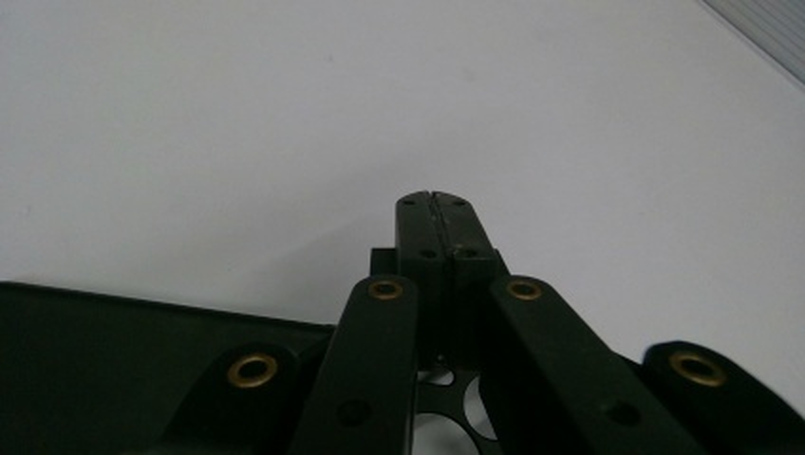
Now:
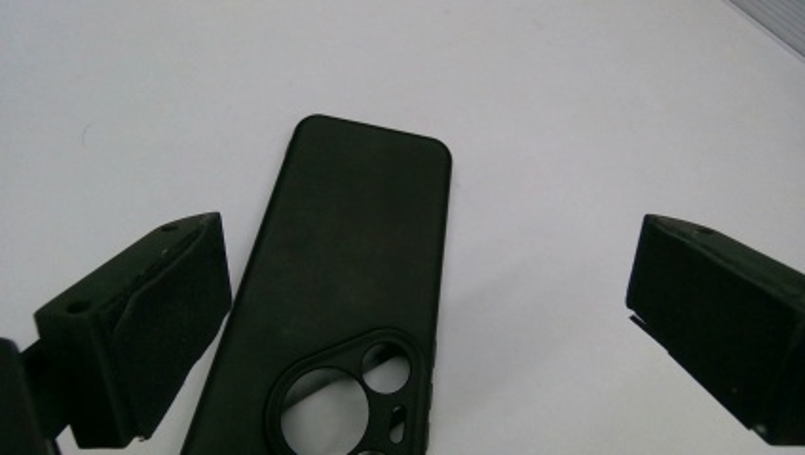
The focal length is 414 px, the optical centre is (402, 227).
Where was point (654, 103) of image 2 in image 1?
[633, 196]
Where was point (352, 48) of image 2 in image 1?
[158, 134]
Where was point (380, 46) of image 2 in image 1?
[209, 127]
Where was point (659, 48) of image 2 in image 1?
[642, 102]
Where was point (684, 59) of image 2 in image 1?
[676, 119]
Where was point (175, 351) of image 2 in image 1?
on the gripper
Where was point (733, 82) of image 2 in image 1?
[744, 152]
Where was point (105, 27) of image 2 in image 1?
out of view
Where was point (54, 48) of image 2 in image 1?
out of view
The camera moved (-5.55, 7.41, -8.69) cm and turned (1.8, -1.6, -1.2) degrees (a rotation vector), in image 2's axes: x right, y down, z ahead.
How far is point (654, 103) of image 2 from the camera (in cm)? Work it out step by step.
Same point in image 1: (633, 196)
Lens distortion: small
Corrected for the turn = (633, 196) rotated by (-1.8, 1.6, 1.2) degrees = (648, 214)
Parallax in y = 214 - 103 = 111 px
Pixels from centre = 214 - 227 = -13 px
Depth = (focal length × move down - pixels from centre × move ahead) / parallax = (414 × 7.41 - (-13) × (-8.69)) / 111 = (3067.74 - 112.97) / 111 = 2954.77 / 111 = 26.6 cm
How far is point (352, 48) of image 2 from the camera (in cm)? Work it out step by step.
Same point in image 1: (158, 134)
Lens distortion: small
Corrected for the turn = (158, 134) rotated by (-1.8, 1.6, 1.2) degrees = (177, 144)
Parallax in x = 177 - 352 = -175 px
Pixels from centre = 177 - 402 = -225 px
Depth = (focal length × move right - pixels from centre × move ahead) / parallax = (414 × (-5.55) - (-225) × (-8.69)) / (-175) = (-2297.7 - 1955.25) / (-175) = -4252.95 / (-175) = 24.3 cm
